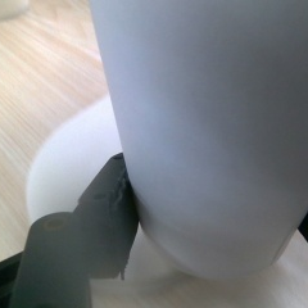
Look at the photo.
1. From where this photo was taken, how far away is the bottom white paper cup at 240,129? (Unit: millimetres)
roughly 44mm
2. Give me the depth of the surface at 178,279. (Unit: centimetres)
roughly 11.4cm
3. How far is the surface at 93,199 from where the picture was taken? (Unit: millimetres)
roughly 73mm
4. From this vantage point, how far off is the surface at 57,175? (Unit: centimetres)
roughly 13.7cm
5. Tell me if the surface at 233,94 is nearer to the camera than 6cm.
yes
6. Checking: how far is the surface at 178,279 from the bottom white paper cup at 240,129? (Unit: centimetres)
roughly 9.0cm
